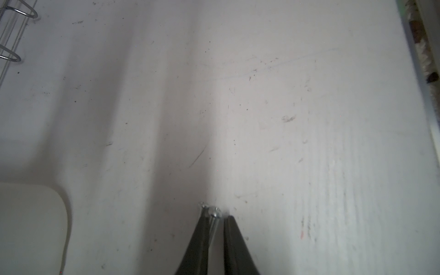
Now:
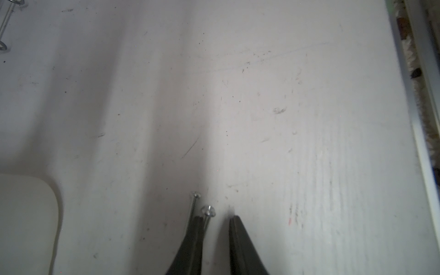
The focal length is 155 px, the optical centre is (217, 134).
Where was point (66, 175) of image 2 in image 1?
[75, 184]
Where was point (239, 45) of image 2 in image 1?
[245, 53]
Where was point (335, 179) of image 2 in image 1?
[349, 191]
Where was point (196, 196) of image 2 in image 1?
[205, 207]
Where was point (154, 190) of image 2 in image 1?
[161, 200]
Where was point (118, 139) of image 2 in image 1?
[126, 148]
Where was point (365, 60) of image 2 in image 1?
[378, 65]
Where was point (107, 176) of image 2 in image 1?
[115, 185]
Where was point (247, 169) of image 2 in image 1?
[256, 179]
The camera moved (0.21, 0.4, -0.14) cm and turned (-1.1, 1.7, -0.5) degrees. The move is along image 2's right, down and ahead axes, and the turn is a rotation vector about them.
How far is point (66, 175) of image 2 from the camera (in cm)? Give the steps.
Match in image 1: (75, 184)
Lens distortion: small
With the camera's turn undone = (75, 184) rotated by (1.1, -1.7, 0.5) degrees = (67, 181)
Disparity in y = 181 - 175 = 6 px, too small to triangulate
Depth ~ 14.2 cm
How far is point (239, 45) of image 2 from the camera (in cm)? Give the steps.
Match in image 1: (245, 53)
Lens distortion: small, but non-square pixels can throw off triangulation
Depth ~ 13.2 cm
